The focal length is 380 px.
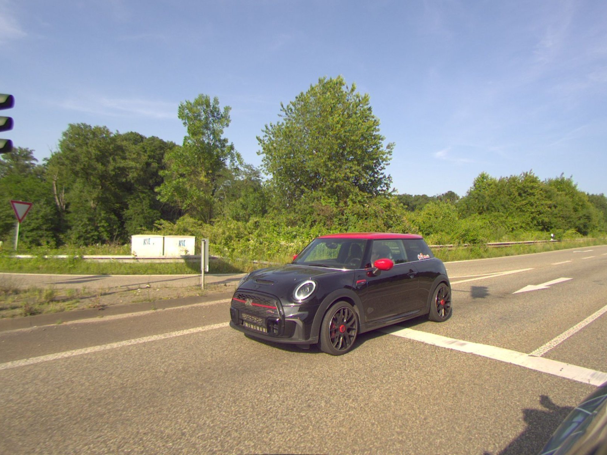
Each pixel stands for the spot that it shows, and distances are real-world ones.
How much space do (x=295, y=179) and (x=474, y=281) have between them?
13.3 m

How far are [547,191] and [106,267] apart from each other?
4639 cm

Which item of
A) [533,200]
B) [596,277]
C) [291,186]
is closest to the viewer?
[596,277]

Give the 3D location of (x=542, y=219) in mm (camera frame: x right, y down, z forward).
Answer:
(26004, -826, 42409)

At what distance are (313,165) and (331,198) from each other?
2344 mm

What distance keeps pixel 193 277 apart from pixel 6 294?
20.5 ft

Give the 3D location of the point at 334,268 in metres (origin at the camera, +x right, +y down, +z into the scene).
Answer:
(0.41, 0.53, 5.13)

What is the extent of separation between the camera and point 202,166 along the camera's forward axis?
2144 cm

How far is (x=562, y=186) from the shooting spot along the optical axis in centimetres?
5025

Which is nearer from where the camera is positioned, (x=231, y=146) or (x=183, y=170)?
(x=183, y=170)

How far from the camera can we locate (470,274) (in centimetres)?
1396

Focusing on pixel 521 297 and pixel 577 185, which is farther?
pixel 577 185

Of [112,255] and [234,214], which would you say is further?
[234,214]

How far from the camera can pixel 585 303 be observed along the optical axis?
790 cm

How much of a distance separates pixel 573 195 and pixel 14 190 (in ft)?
321

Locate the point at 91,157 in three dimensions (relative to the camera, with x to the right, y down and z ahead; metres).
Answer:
(-44.44, -14.15, 76.70)

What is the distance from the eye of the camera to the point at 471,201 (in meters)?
51.2

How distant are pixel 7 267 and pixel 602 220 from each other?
6710 centimetres

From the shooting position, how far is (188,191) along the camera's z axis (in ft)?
67.0

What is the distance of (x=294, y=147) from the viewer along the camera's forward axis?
23543 mm

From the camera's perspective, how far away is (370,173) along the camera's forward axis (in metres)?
22.6

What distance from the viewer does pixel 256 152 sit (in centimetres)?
2409

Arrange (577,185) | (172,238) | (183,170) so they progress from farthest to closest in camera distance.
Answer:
(577,185) → (183,170) → (172,238)
